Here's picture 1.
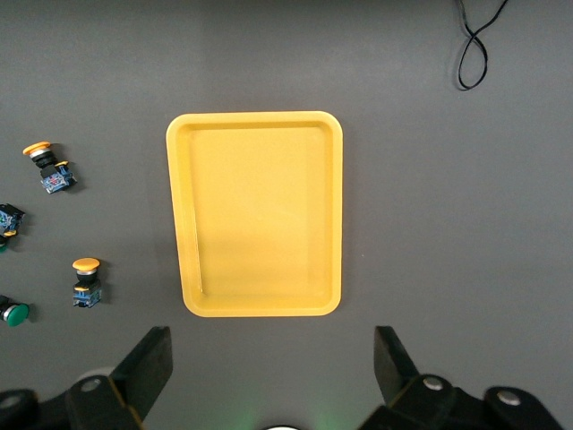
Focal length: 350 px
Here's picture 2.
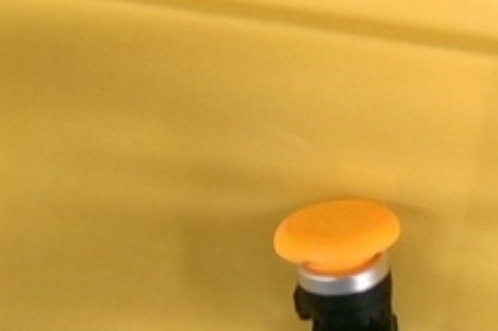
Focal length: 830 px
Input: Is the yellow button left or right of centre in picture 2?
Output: right
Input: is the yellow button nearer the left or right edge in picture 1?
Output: left
